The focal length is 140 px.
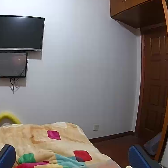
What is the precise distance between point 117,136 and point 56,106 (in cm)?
127.1

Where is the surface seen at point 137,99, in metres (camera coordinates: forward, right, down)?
(2.337, 0.973, 0.256)

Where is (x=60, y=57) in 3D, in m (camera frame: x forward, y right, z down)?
(1.666, -0.288, -0.337)

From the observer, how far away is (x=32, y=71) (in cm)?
150.5

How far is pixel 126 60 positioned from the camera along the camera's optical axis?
2.230 meters

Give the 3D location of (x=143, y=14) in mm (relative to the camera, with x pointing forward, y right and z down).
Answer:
(1752, 908, -1085)

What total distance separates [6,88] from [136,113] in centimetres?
212.9

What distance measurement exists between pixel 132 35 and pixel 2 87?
88.09 inches

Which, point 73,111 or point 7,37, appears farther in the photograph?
point 73,111

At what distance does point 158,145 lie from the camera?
121.3 cm

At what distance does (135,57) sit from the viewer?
2339 millimetres

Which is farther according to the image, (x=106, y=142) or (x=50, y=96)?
(x=106, y=142)

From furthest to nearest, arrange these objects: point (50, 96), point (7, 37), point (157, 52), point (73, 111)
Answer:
1. point (157, 52)
2. point (73, 111)
3. point (50, 96)
4. point (7, 37)

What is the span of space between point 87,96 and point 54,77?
0.532 m

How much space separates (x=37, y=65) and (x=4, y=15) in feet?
2.478

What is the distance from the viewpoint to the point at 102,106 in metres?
2.023

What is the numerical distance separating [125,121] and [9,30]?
2.269 metres

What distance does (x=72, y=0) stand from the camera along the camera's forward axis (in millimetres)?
1722

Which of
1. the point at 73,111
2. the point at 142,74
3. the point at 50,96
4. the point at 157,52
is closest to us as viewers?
the point at 50,96

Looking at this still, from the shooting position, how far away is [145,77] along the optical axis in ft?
7.265

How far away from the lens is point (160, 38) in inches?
75.98

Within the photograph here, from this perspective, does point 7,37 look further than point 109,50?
No

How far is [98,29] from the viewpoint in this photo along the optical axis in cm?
194.1
